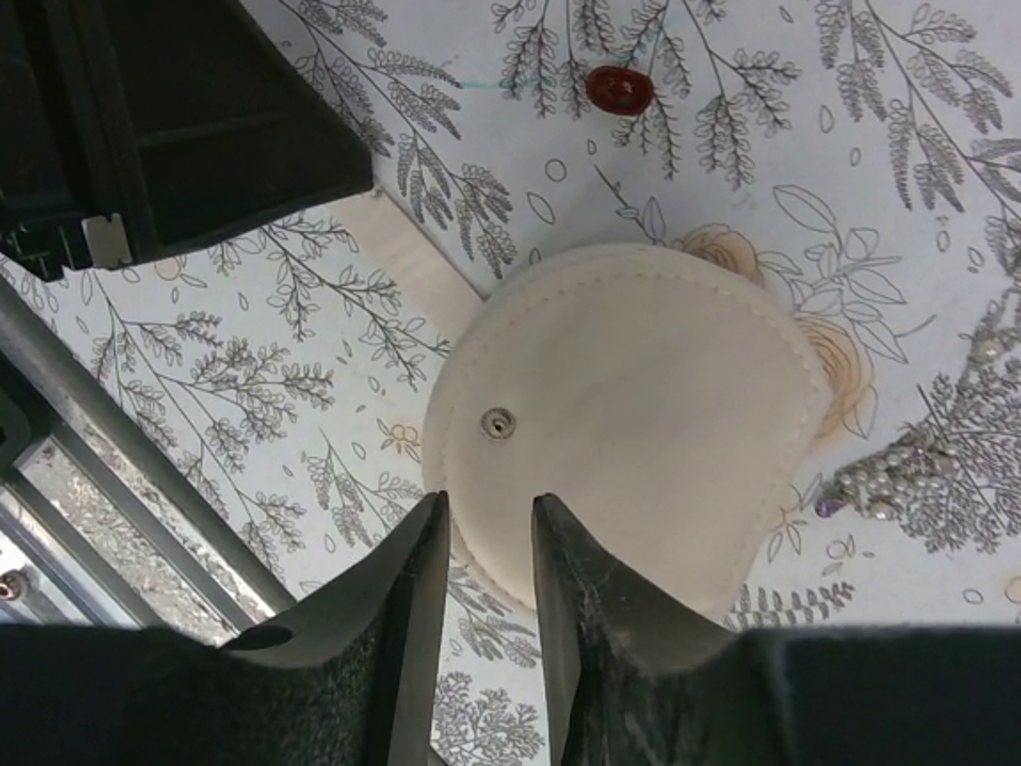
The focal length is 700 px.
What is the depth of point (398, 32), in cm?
19.8
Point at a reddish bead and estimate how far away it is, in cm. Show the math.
Pixel: (617, 89)
Edge pixels: (586, 90), (654, 90)
Span in the image = 654 - 586 = 68 px
True span ≈ 1.8 cm
Distance = focal length · true span / span in the image = 700 · 1.8 / 68 = 18.5 cm
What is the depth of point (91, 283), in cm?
23.1
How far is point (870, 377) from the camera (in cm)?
20.5
